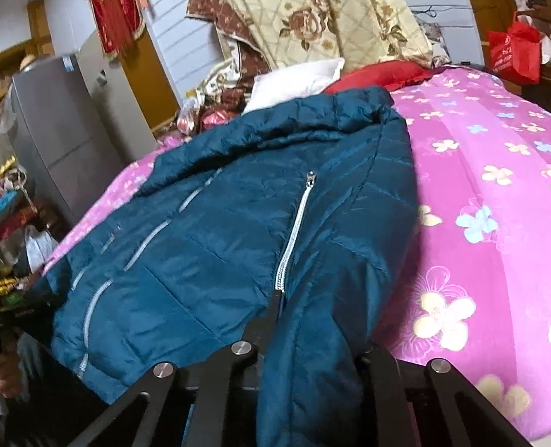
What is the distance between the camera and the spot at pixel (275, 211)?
231 mm, roughly.

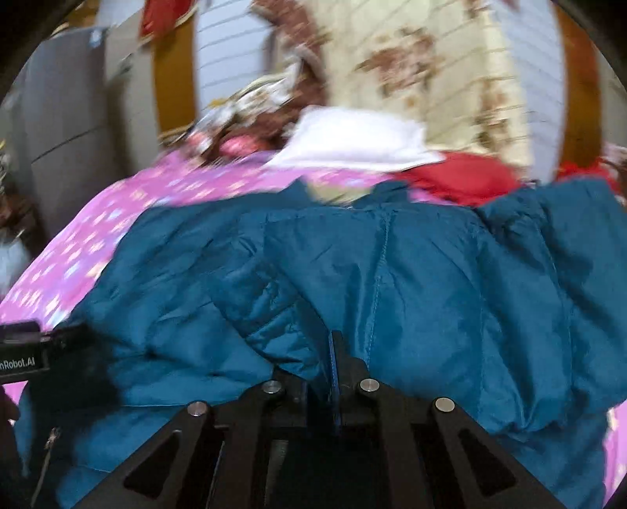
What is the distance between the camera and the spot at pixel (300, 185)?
358 mm, roughly.

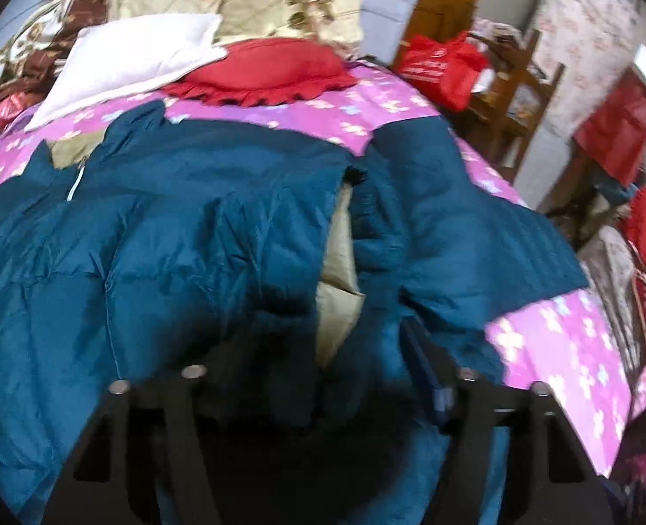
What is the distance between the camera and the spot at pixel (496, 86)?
729 mm, roughly.

